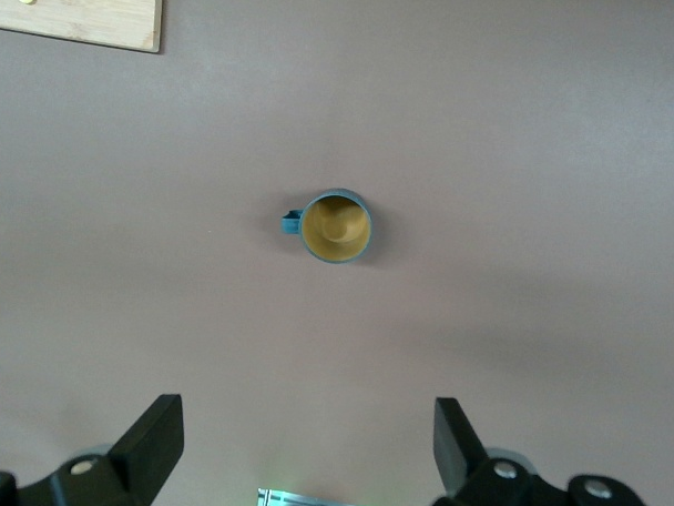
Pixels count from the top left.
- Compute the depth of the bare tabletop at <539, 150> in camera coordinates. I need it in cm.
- 54.4 cm
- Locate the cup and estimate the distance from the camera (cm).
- <335, 228>, 57.9 cm
